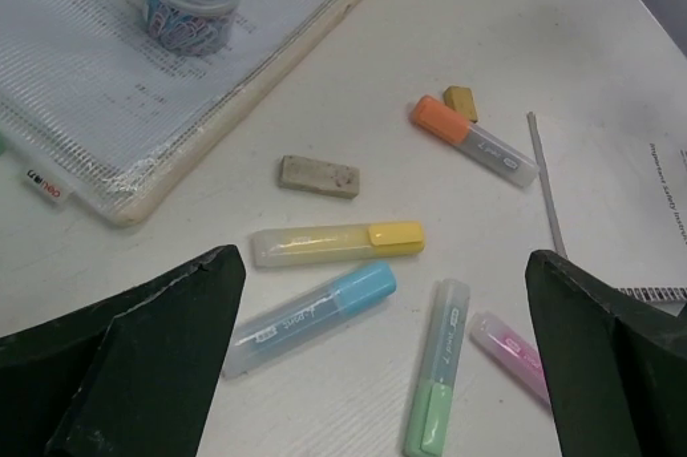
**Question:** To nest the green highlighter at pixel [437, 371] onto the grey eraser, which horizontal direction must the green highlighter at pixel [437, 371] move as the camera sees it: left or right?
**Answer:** left

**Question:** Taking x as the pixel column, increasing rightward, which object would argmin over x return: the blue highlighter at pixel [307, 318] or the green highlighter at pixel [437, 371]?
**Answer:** the blue highlighter

